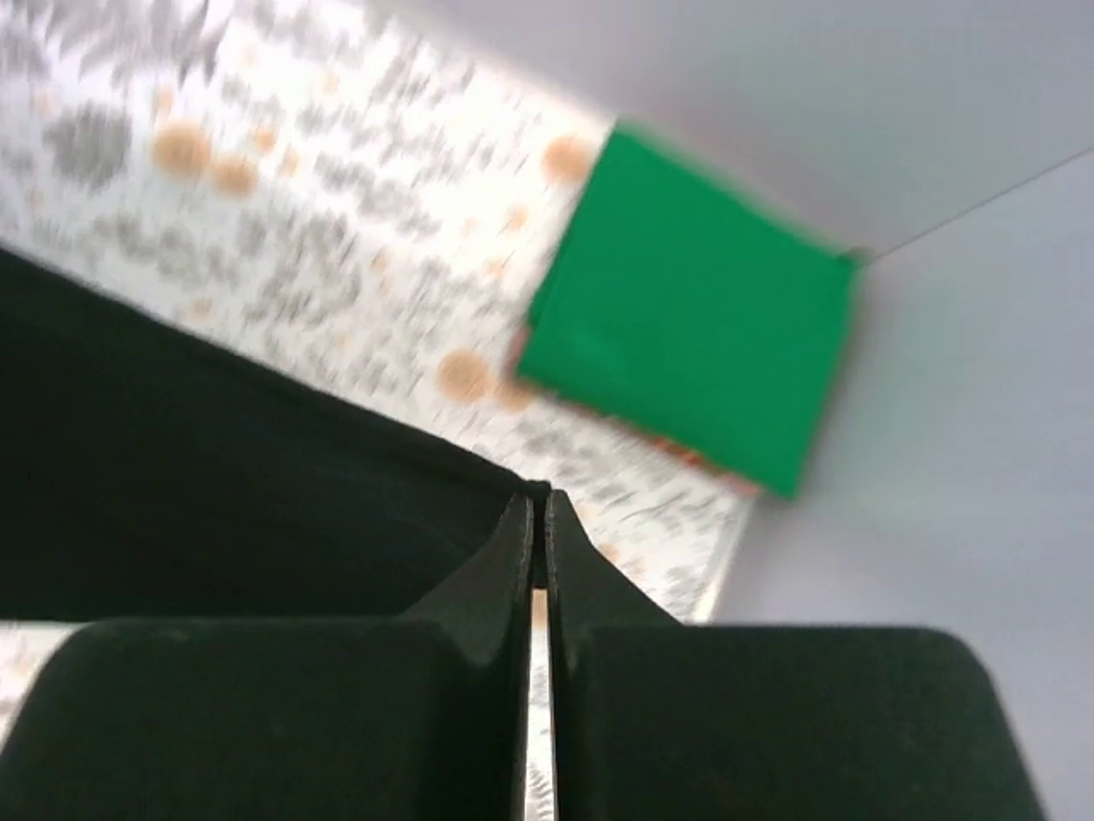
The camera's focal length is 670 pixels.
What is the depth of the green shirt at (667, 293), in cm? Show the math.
Real size ≈ 25.0 cm
Endpoints: (560, 245), (839, 370)
Apparent size = √((839 − 560)² + (370 − 245)²) = 306 px
Depth = focal length × real size / apparent size = 670 × 25.0 / 306 = 54.7 cm
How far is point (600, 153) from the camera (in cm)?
51.2
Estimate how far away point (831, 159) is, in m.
0.523
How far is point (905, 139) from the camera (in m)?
0.475
